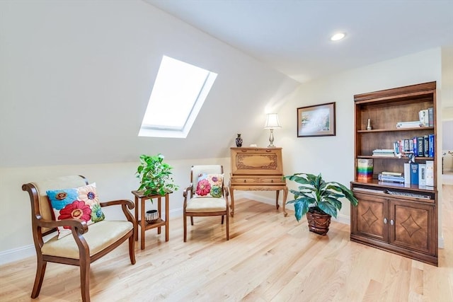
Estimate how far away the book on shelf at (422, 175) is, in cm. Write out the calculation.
Edges: (422, 163), (422, 186)
True size ≈ 25.2 cm
Size in the image = 186 - 163 = 23 px
Focal length ≈ 200 px
Distance = focal length * true size / size in the image = 200 * 25.2 / 23 = 219.1 cm
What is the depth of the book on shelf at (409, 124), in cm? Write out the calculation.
Edges: (395, 125), (421, 124)
True size ≈ 30.8 cm
Size in the image = sqrt((421 - 395)^2 + (125 - 124)^2) = 26 px
Distance = focal length * true size / size in the image = 200 * 30.8 / 26 = 236.9 cm
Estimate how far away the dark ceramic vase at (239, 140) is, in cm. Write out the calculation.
Edges: (239, 133), (239, 147)
True size ≈ 25.8 cm
Size in the image = 147 - 133 = 14 px
Distance = focal length * true size / size in the image = 200 * 25.8 / 14 = 368.6 cm
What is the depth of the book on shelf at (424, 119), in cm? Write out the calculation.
Edges: (423, 109), (424, 126)
True size ≈ 19.4 cm
Size in the image = sqrt((424 - 423)^2 + (126 - 109)^2) = 17 px
Distance = focal length * true size / size in the image = 200 * 19.4 / 17 = 228.2 cm
